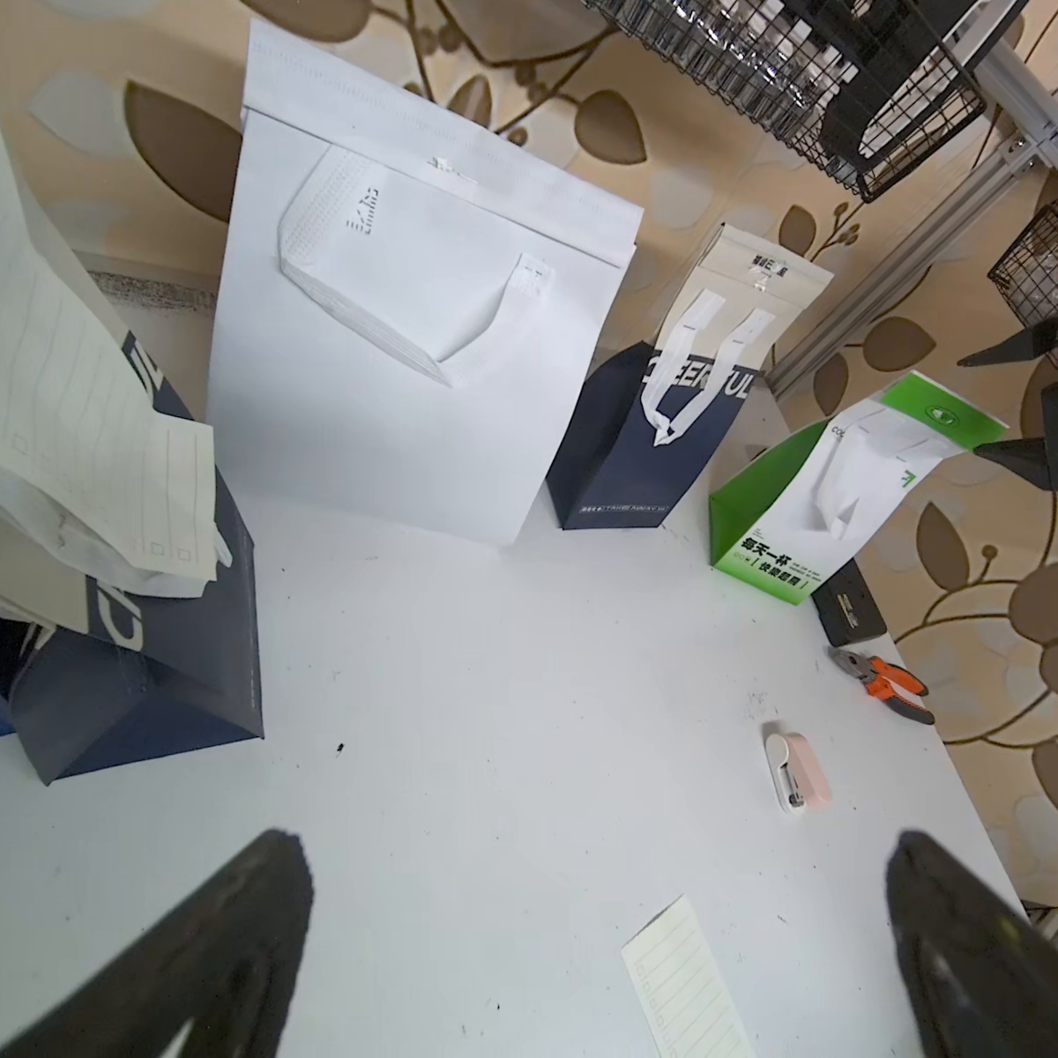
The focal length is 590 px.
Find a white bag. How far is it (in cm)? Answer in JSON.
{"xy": [425, 262], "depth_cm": 36.2}
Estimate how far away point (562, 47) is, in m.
0.442
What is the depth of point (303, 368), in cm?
37.1
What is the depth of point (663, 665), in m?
0.536
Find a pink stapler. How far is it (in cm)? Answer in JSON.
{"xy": [801, 787], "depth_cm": 52.0}
